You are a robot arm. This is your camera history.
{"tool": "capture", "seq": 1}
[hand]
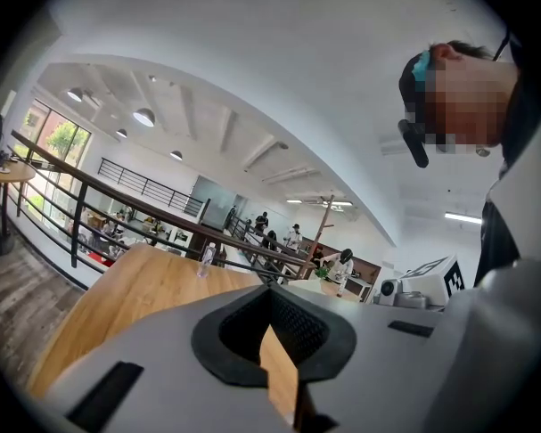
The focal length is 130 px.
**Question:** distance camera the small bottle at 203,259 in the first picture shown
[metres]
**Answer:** 0.75 meters

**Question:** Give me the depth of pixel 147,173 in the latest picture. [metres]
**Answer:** 4.67 meters

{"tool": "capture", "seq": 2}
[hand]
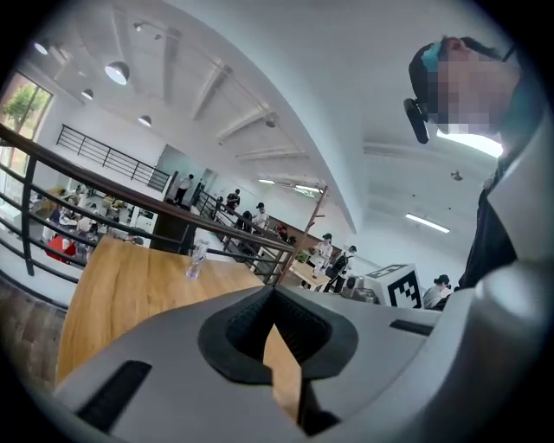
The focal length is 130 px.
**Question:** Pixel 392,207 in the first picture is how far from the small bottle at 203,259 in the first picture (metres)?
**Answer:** 3.75 meters

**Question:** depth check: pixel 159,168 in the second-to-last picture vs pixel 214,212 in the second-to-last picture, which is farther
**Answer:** pixel 214,212 in the second-to-last picture

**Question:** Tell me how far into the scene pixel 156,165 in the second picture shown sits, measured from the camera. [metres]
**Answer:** 4.36 meters

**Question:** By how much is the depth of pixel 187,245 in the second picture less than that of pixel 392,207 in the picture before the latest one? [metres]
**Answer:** 1.70 meters

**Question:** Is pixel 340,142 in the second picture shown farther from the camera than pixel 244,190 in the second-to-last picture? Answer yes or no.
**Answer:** no

